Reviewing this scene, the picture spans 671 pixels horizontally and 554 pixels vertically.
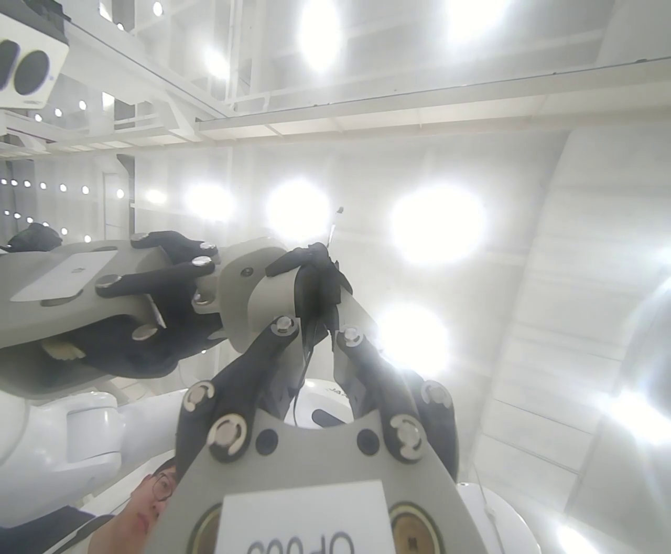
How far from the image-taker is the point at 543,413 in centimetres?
183.4

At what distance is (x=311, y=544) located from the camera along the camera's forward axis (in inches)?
1.77

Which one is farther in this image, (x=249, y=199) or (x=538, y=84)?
(x=249, y=199)

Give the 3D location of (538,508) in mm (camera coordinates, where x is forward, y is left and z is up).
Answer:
(1869, -1728, -1867)

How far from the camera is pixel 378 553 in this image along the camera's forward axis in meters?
0.04

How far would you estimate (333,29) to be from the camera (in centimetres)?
240.6

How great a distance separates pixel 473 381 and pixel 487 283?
91.9 cm

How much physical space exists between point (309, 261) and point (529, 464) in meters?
2.87

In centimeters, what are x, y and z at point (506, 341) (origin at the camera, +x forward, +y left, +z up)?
(197.4, -154.9, -55.8)

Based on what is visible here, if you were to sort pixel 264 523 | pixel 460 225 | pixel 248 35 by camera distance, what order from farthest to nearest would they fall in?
pixel 248 35 > pixel 460 225 > pixel 264 523

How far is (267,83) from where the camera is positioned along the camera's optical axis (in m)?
2.84

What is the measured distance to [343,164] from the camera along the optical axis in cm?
259.7

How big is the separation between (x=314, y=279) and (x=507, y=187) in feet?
8.27

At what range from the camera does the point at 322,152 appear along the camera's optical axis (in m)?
2.65

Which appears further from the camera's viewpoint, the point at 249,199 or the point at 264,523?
the point at 249,199

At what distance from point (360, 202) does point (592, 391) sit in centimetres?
240.7

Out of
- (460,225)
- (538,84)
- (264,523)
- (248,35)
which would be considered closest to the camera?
(264,523)

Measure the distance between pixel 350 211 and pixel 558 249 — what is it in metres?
1.75

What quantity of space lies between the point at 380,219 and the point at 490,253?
102.2 centimetres

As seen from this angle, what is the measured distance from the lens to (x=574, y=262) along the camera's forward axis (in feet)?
5.45

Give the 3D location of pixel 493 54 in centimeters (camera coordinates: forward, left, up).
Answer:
(178.9, -130.9, 168.9)

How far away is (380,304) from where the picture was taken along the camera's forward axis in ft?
8.30

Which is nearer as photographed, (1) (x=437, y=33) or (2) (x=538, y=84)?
(2) (x=538, y=84)
